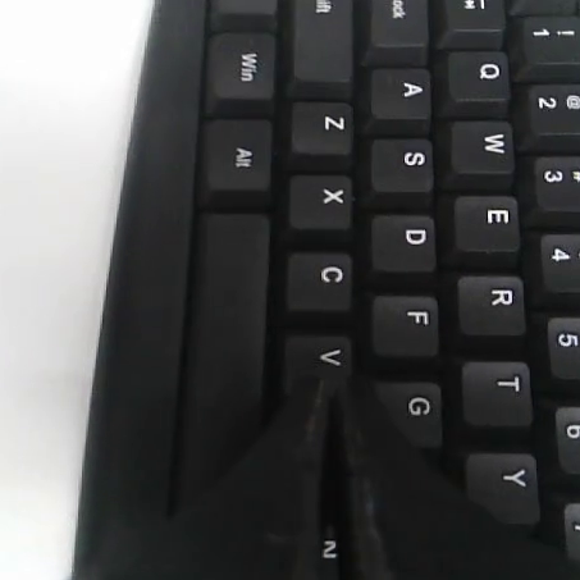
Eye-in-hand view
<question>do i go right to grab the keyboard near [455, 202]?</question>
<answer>Yes</answer>
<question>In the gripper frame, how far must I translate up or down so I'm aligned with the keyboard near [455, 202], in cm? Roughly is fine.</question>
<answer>Up: 4 cm</answer>
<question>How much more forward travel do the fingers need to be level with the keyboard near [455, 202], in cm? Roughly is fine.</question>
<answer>4 cm</answer>
